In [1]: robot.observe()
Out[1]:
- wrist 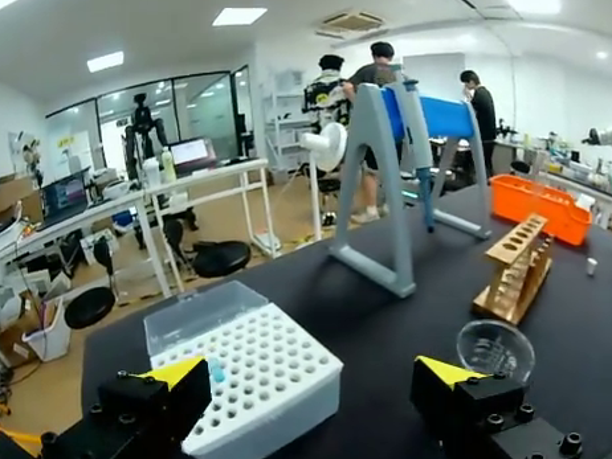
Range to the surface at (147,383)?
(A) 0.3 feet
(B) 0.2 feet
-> B
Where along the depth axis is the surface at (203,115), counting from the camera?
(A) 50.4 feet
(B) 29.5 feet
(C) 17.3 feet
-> C
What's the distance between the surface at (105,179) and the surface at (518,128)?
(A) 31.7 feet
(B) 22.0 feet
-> B
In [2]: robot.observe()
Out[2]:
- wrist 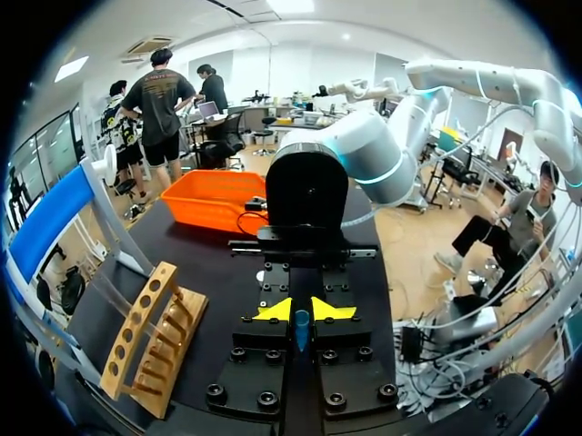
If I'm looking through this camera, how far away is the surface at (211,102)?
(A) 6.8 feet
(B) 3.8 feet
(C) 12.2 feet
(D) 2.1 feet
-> A
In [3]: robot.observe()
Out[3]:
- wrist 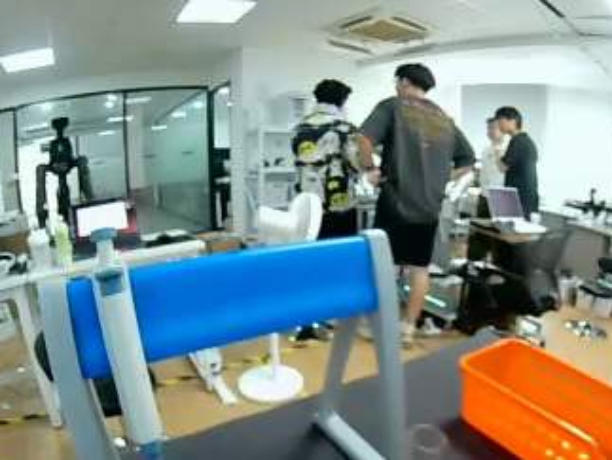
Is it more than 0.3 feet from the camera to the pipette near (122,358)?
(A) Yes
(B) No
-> A
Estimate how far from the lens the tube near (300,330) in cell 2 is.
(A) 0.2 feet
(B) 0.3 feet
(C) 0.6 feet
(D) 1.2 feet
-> B
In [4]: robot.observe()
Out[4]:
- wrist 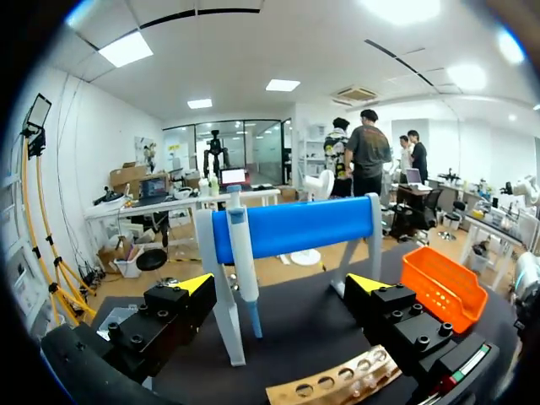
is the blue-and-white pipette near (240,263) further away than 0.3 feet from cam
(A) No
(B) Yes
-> B
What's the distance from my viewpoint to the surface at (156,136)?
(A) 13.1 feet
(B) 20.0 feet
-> A
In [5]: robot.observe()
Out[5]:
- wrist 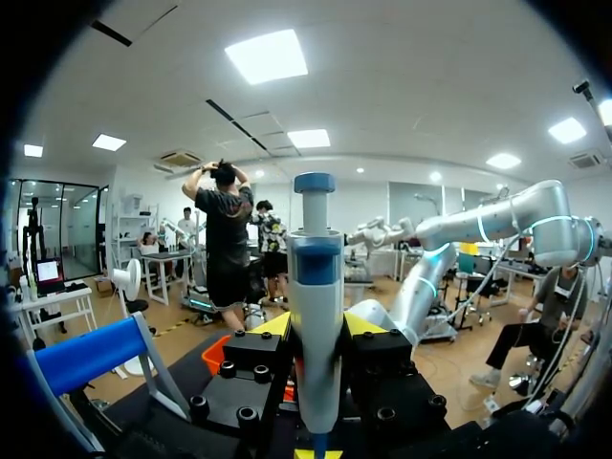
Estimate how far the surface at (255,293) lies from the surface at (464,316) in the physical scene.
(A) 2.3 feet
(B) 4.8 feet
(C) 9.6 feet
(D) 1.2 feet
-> C
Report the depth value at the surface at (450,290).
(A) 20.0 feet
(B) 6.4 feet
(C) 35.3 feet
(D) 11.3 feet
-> D
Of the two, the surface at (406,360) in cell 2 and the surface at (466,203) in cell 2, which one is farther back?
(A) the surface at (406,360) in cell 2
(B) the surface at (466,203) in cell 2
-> B
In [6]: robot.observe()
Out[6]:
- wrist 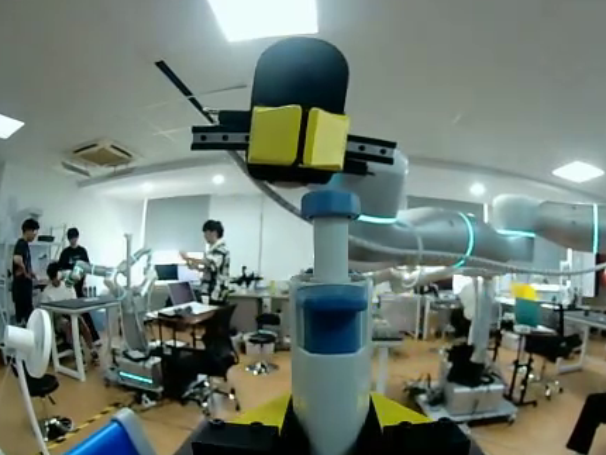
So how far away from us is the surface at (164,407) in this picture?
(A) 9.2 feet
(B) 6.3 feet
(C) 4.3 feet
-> B
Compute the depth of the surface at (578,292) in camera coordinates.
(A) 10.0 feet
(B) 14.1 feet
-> A
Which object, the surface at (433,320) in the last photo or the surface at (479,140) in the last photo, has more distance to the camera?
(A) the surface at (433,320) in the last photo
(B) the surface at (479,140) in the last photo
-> A
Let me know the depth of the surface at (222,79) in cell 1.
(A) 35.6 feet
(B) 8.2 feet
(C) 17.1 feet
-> C
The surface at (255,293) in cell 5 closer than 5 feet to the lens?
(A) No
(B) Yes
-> A
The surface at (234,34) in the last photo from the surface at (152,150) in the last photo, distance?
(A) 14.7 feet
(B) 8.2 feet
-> B
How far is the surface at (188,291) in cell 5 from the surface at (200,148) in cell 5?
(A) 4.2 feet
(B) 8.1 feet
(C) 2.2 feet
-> B
